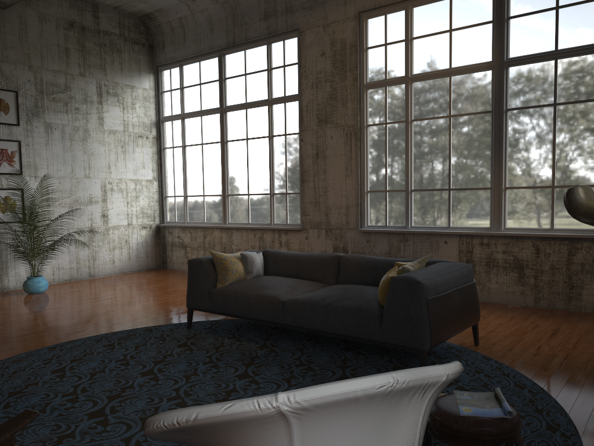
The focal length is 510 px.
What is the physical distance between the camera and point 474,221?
23.7 ft

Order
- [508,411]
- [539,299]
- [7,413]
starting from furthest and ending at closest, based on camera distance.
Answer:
[539,299], [7,413], [508,411]

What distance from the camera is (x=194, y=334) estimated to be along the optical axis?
568cm

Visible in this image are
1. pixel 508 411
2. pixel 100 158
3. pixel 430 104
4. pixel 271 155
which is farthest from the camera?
pixel 100 158

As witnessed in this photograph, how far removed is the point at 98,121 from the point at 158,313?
5.02 metres

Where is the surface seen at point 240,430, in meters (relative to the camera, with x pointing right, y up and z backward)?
(-0.14, -0.48, -1.31)

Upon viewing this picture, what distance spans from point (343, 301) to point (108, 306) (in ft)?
13.2

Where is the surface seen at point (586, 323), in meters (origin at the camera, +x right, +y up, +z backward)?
(3.31, -0.96, -5.89)

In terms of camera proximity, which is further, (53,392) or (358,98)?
(358,98)

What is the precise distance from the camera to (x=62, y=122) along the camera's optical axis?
941 cm

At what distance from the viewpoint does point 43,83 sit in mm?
9105

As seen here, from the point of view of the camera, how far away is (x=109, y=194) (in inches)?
403

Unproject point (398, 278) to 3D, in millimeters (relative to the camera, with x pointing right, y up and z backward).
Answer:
(825, -316, -4193)

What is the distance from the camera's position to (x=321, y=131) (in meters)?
8.57

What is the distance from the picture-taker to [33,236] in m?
9.06

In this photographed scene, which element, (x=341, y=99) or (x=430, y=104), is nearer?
(x=430, y=104)

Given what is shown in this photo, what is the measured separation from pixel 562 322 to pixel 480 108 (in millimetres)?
3020

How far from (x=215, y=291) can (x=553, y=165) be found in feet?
14.9

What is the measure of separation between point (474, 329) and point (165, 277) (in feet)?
21.3

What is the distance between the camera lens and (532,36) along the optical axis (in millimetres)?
6612

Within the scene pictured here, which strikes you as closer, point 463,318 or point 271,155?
point 463,318

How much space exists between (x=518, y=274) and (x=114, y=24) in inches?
345

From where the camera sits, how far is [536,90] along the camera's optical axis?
663 cm
